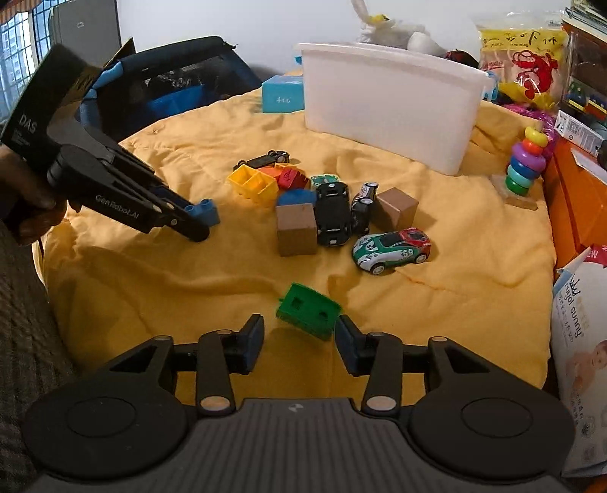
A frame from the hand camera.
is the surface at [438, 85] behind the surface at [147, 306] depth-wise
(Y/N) Y
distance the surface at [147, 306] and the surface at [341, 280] Around 133mm.
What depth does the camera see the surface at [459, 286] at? 179mm, roughly.
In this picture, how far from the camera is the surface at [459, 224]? Roughly 227mm from the viewpoint.
